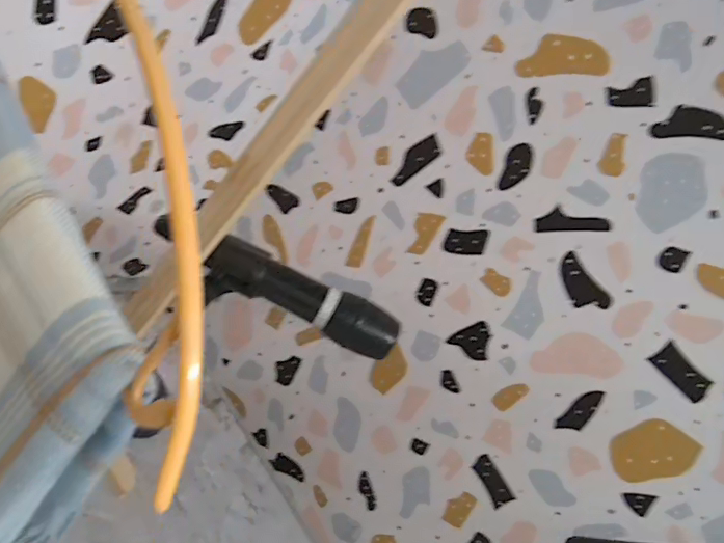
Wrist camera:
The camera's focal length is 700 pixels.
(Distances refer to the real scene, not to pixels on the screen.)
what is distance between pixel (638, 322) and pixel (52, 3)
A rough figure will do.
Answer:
0.57 m
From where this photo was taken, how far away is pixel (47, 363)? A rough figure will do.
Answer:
0.30 m
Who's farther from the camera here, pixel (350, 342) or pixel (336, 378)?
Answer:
pixel (336, 378)
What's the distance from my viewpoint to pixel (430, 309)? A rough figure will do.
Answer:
0.81 m
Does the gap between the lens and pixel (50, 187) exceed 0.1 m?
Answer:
yes
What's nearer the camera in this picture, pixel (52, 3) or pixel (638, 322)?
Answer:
pixel (52, 3)
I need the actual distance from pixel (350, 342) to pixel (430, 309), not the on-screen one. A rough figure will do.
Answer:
0.19 m
